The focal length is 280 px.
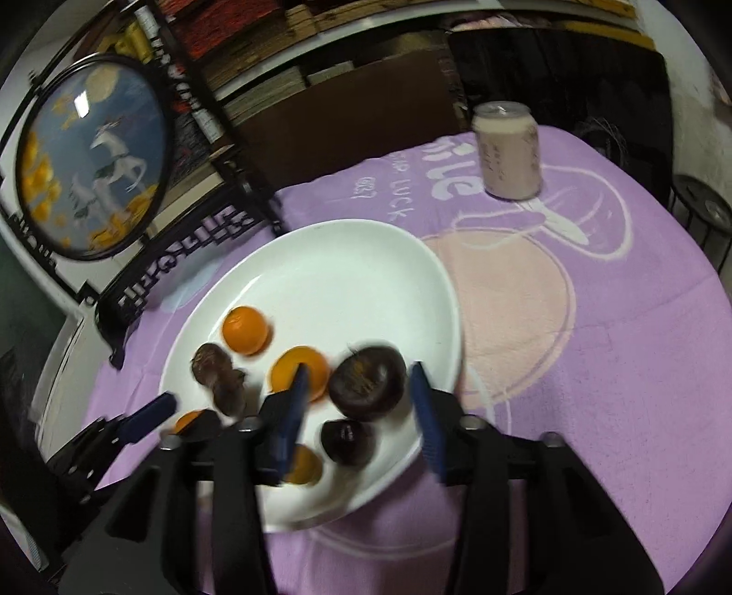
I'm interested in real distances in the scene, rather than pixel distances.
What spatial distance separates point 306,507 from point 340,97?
39.90 inches

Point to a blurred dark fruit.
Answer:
(367, 381)

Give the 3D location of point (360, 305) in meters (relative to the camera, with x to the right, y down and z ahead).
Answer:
(-0.002, 0.005, 0.216)

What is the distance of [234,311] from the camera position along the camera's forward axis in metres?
0.213

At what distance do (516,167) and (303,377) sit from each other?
0.805 feet

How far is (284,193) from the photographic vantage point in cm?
43.3

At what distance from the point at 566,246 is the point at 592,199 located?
0.264 ft

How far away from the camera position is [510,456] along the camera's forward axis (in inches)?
2.50

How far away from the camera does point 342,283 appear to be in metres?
0.237

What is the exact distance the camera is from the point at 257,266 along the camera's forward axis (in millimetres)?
275

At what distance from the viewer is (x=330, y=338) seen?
20.8 centimetres

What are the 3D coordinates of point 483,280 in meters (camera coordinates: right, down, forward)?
(0.089, -0.013, 0.193)

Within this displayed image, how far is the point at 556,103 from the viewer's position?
1.307 metres

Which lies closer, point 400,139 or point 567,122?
point 400,139

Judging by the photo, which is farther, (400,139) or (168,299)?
(400,139)

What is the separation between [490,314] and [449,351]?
58 mm

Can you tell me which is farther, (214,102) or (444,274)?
(214,102)

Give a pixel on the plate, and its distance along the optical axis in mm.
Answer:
[347,261], 244 mm

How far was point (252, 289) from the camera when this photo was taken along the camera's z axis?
27.2 cm
